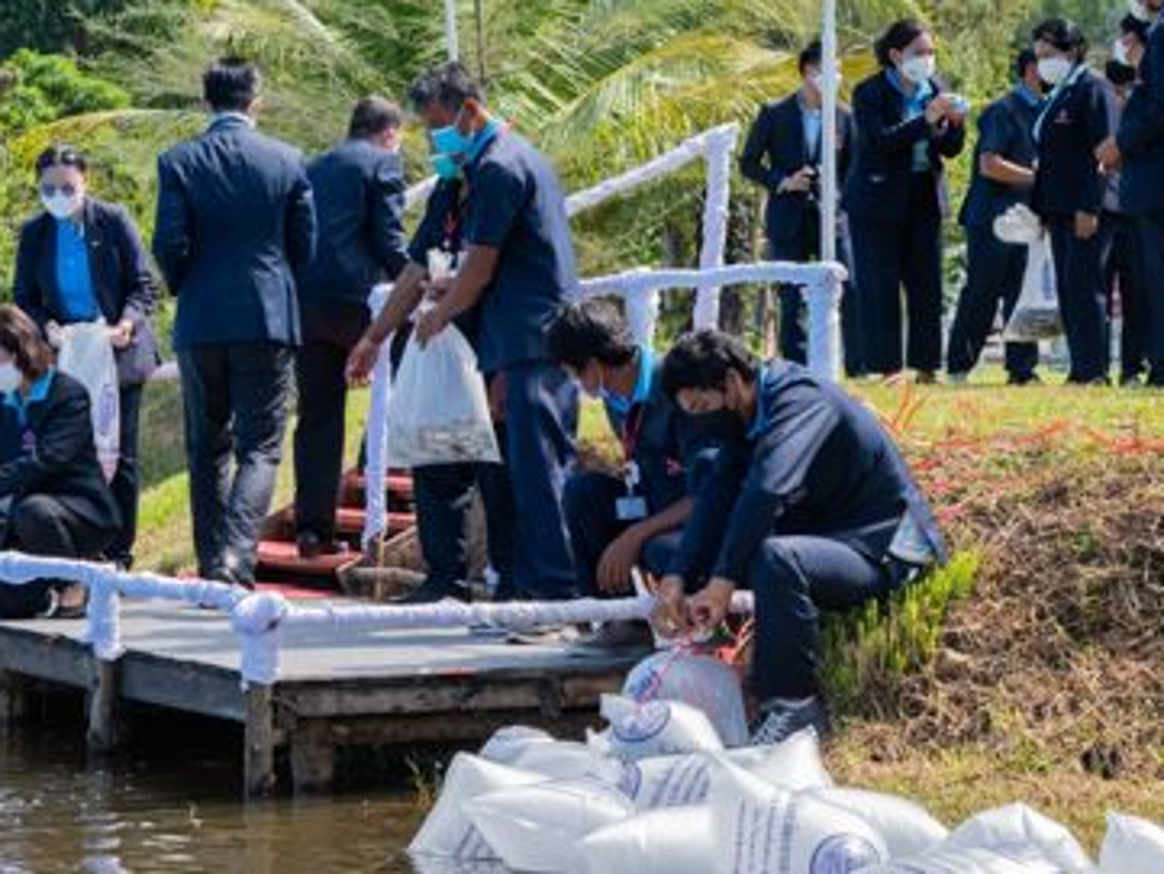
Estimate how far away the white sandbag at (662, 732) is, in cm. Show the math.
Edge pixels: (604, 745), (725, 745)
Real span ~ 34.2 cm
Span in the image = 725 - 604 = 121 px
Focal length ~ 3070 px
Depth = focal length * real span / span in the image = 3070 * 34.2 / 121 = 867.7 cm
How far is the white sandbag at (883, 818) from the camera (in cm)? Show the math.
Edge pixels: (810, 789), (948, 833)
Real span ~ 36.0 cm
Span in the image = sqrt((948 - 810)**2 + (833 - 789)**2) = 145 px
Depth = focal length * real span / span in the image = 3070 * 36.0 / 145 = 762.2 cm
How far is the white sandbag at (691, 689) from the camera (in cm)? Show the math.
Edge pixels: (627, 674), (749, 735)
Real span ~ 40.4 cm
Span in the image = sqrt((749 - 627)**2 + (735 - 674)**2) = 136 px
Depth = focal length * real span / span in the image = 3070 * 40.4 / 136 = 912.0 cm
